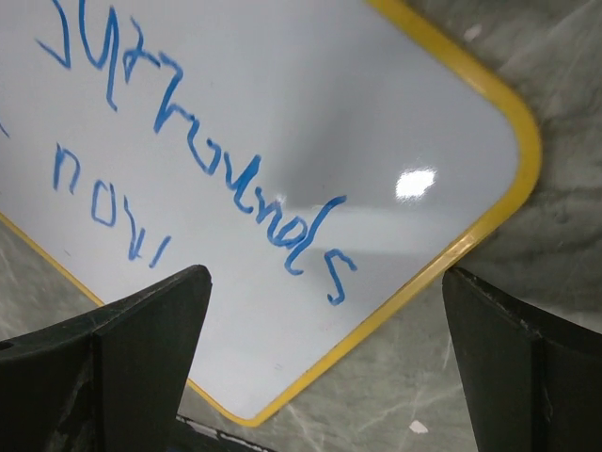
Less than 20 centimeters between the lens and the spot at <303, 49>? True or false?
true

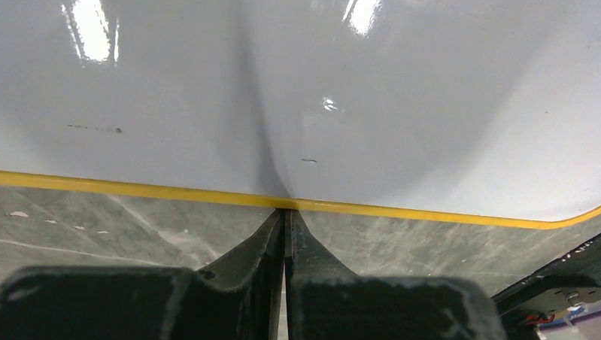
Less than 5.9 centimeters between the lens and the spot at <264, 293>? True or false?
false

